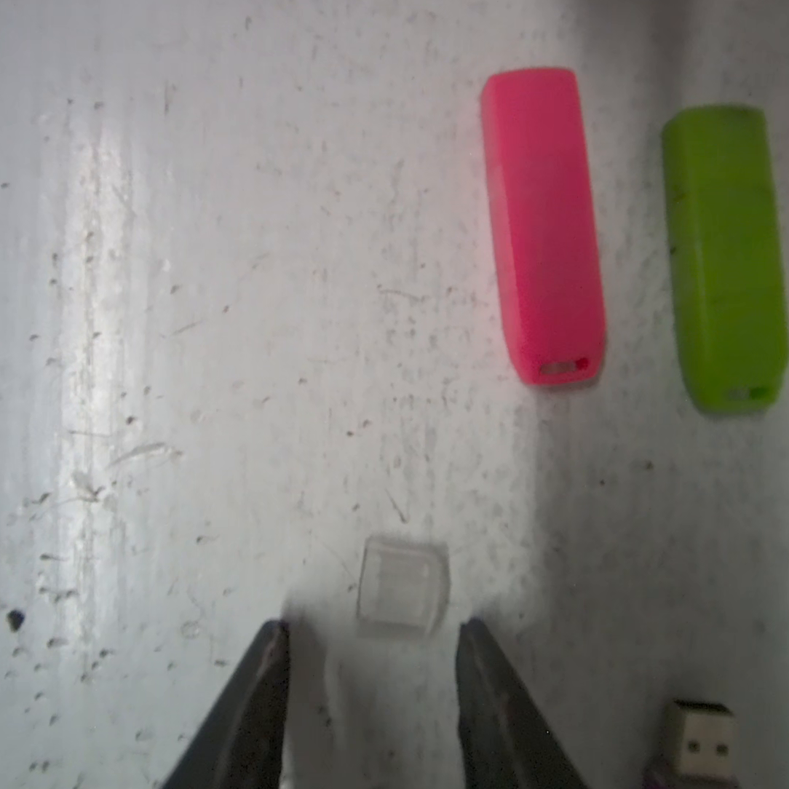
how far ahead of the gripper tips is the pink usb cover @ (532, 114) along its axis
44 millimeters.
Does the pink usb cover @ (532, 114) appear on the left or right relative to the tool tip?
Right.
